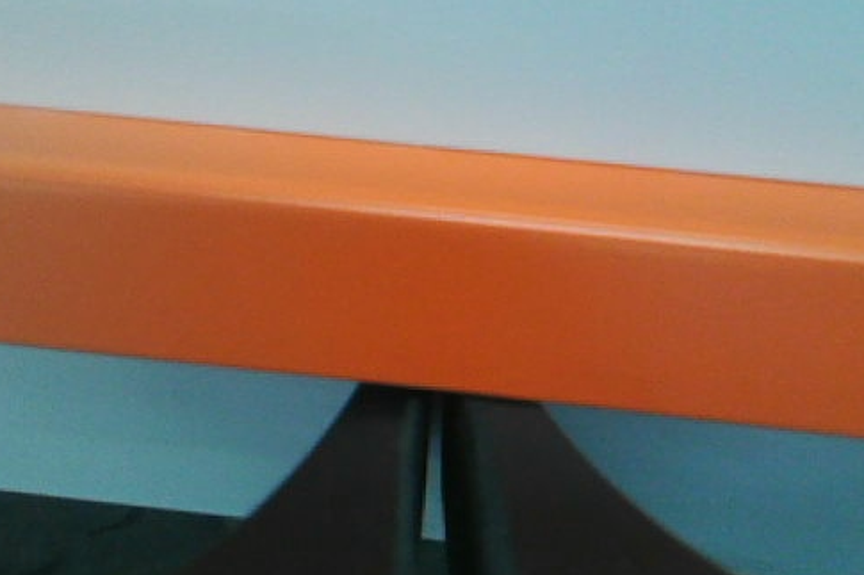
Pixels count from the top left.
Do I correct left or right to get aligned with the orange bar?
right
